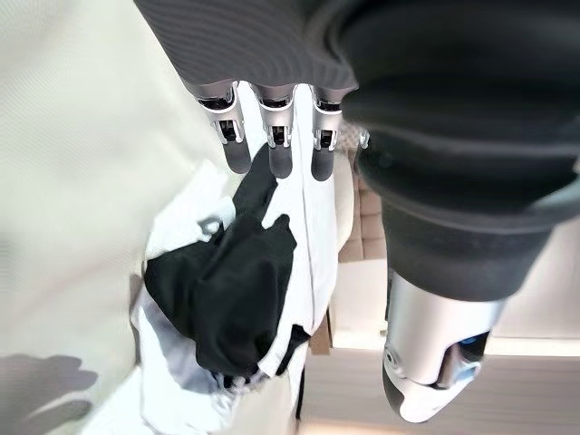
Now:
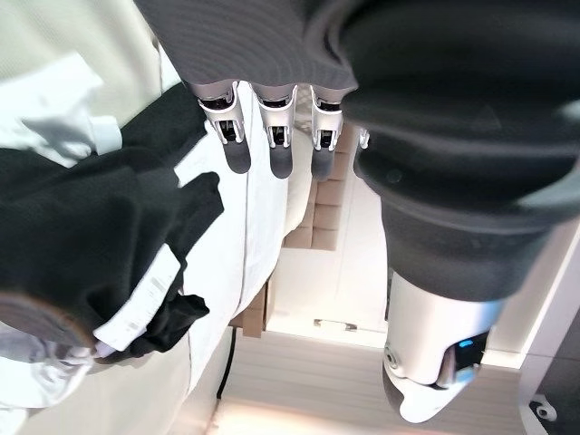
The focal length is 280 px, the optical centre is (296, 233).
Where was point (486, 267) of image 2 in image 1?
on the gripper
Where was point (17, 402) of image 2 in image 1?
[203, 427]
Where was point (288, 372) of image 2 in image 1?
[361, 387]
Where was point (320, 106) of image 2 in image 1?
on the gripper
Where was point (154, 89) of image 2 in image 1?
hidden
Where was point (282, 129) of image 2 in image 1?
on the gripper
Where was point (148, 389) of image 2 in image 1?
[267, 411]
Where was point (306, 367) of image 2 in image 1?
[379, 380]
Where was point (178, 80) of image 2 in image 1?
[256, 148]
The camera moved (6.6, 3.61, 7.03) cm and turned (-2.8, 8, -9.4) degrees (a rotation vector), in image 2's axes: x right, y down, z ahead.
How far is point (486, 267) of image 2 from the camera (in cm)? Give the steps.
In image 1: it moves with the camera, so can't triangulate
Depth ≈ 5.4 cm
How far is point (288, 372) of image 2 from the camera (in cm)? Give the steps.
In image 1: (361, 387)
Lens distortion: small
With the camera's turn undone = (361, 387) rotated by (2.8, -8, 9.4) degrees = (296, 372)
Shift in x = 296 - 288 = 8 px, too small to triangulate
Depth ≈ 233.3 cm
